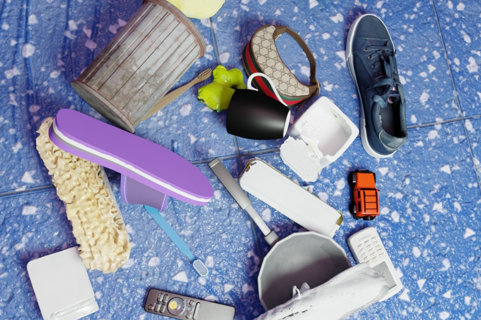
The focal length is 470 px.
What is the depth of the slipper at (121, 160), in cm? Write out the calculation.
Edge pixels: (53, 122), (213, 191)
Actual span across the line of sight ~ 28.0 cm
Span in the image = sqrt((213 - 53)**2 + (191 - 122)**2) = 174 px
Depth = focal length * actual span / span in the image = 470 * 28.0 / 174 = 75.6 cm
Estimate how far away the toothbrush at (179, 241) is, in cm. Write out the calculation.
Edge pixels: (149, 206), (206, 275)
Actual span across the line of sight ~ 15.6 cm
Span in the image = sqrt((206 - 149)**2 + (275 - 206)**2) = 89 px
Depth = focal length * actual span / span in the image = 470 * 15.6 / 89 = 82.4 cm
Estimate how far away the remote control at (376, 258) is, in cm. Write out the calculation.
Edge pixels: (358, 231), (391, 296)
Actual span across the line of sight ~ 14.0 cm
Span in the image = sqrt((391 - 358)**2 + (296 - 231)**2) = 73 px
Depth = focal length * actual span / span in the image = 470 * 14.0 / 73 = 90.1 cm
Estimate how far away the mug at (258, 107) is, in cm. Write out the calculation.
Edge pixels: (258, 72), (258, 139)
Actual span across the line of sight ~ 12.0 cm
Span in the image = 139 - 72 = 67 px
Depth = focal length * actual span / span in the image = 470 * 12.0 / 67 = 84.2 cm
